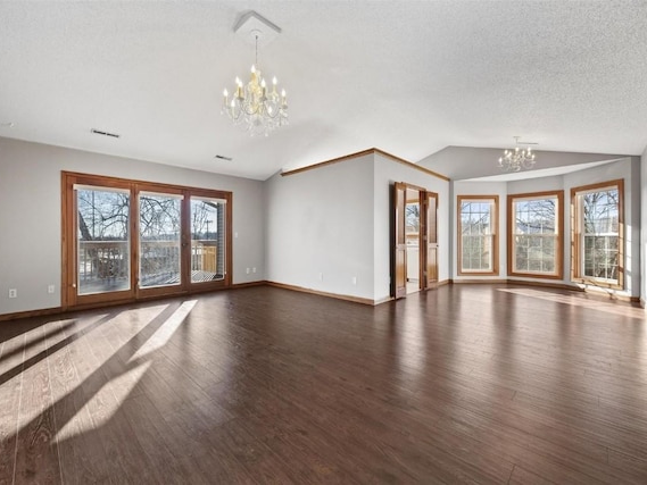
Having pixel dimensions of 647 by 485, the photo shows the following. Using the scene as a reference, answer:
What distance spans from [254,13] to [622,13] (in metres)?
2.72

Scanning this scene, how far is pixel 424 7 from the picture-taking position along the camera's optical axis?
2364 millimetres

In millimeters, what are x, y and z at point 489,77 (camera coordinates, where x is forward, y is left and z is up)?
(3200, -1719, 1720)

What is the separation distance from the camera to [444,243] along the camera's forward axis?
723 cm

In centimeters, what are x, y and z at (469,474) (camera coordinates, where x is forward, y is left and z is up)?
(143, -67, -108)

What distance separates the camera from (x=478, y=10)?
7.52 feet

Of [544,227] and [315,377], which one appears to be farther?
[544,227]

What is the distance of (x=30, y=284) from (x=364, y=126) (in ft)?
18.6

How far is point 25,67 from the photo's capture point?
2.89 metres

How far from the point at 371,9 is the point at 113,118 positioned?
358cm

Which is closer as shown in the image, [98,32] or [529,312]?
[98,32]

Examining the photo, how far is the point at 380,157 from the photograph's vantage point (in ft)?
17.1

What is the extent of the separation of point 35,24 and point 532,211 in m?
8.71

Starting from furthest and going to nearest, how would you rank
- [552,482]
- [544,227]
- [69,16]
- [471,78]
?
[544,227] → [471,78] → [69,16] → [552,482]

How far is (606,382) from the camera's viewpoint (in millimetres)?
2382

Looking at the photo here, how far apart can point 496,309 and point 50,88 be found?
6519 mm

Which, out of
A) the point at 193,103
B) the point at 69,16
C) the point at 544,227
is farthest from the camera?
the point at 544,227

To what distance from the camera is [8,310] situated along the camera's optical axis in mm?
3946

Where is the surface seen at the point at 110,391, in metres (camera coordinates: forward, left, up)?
(2.11, 1.56, -1.09)

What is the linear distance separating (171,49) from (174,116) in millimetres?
1319

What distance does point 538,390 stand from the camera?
7.33ft

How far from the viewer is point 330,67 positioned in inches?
137

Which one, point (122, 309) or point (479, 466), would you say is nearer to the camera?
point (479, 466)
